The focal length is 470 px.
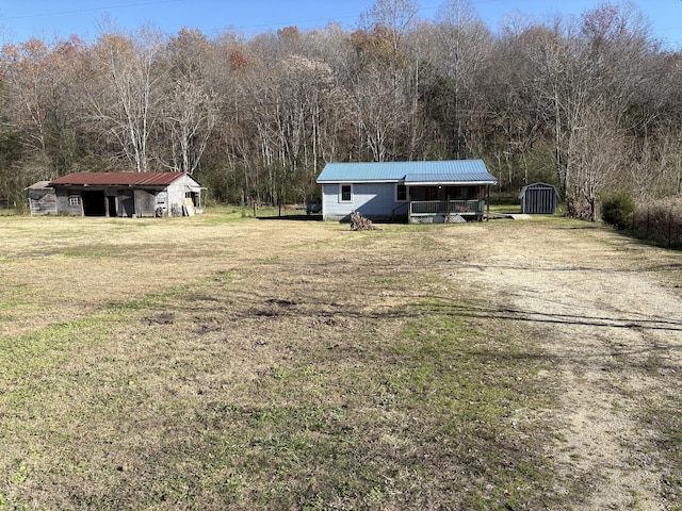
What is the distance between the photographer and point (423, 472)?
10.1ft

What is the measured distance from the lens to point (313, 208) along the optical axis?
102 ft

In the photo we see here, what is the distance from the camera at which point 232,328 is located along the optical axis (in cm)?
627

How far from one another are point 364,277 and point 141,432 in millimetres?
6637

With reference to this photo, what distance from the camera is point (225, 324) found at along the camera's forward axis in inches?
255

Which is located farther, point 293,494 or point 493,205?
point 493,205

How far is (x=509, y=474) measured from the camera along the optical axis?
3037 mm

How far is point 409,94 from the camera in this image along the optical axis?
143 ft

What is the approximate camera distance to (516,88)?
139 ft

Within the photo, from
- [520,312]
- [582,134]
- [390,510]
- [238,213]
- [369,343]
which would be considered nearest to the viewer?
[390,510]

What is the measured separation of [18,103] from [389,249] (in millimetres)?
42814

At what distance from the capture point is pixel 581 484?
9.61ft

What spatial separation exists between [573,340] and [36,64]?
51.9 meters

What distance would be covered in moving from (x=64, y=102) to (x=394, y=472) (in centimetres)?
4943

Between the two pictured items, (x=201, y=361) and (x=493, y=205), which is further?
(x=493, y=205)

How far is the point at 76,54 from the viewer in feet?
152

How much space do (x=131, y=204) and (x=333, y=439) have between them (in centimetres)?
3123

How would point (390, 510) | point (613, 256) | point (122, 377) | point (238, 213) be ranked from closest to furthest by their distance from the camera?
point (390, 510), point (122, 377), point (613, 256), point (238, 213)

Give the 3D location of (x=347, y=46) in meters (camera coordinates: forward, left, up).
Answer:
(48.38, -0.71, 21.58)

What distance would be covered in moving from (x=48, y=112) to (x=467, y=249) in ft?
144

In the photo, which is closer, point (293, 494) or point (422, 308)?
point (293, 494)

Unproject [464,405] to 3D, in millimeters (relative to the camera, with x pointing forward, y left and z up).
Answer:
(4008, -1051, -1278)

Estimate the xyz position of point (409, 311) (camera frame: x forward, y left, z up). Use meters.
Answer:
(7.06, -1.03, -0.84)
